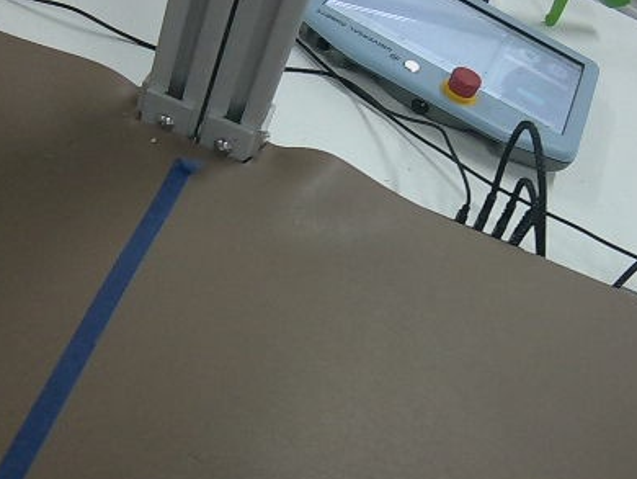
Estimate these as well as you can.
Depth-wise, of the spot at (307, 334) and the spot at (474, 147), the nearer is the spot at (307, 334).
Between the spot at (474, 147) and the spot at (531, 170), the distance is 62 millimeters.
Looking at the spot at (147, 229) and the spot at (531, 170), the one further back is the spot at (531, 170).
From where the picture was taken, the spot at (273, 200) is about 415 millimeters away.
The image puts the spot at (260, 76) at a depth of 384 millimeters.
